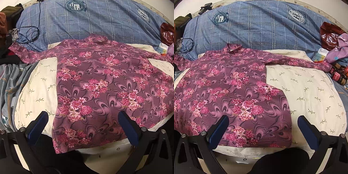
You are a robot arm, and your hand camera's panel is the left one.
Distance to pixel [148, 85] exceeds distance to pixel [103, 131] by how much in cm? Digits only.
5
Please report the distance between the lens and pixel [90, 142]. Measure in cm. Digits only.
16
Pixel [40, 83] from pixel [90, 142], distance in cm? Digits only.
22
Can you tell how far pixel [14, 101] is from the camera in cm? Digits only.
19
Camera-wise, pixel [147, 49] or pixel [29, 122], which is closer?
pixel [29, 122]
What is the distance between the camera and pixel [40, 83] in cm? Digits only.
23
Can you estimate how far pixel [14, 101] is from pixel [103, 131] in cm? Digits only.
28
